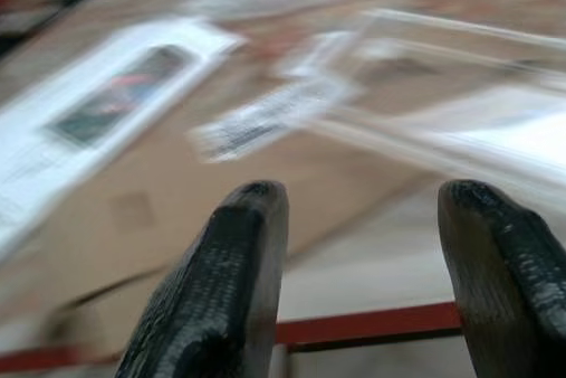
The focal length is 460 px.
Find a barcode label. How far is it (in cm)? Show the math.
Location: (252, 126)
Edges: (199, 151), (346, 82)
Span in pixels = √((346 - 199)² + (151 - 82)²) = 162 px
True span ≈ 10.7 cm
Distance = focal length × true span / span in pixels = 460 × 10.7 / 162 = 30.4 cm
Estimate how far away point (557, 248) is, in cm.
6.8
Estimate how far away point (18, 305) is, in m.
0.231
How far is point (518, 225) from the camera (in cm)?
7.2
